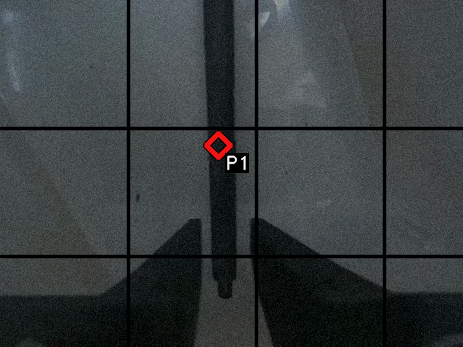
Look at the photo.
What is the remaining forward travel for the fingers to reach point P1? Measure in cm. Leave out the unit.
1.3
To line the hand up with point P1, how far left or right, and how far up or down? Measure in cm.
left 0.3, then up 2.6
